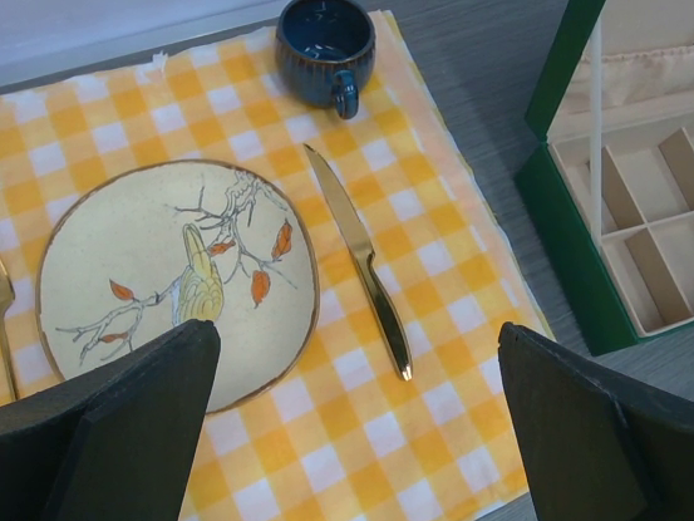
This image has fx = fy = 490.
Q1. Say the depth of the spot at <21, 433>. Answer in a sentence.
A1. The image puts the spot at <21, 433> at a depth of 6.7 cm.

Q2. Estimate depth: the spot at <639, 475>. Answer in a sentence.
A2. The distance from the camera to the spot at <639, 475> comes out to 7.2 cm.

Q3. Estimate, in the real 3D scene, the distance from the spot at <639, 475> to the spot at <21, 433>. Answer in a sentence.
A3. The estimated distance from the spot at <21, 433> to the spot at <639, 475> is 9.0 cm.

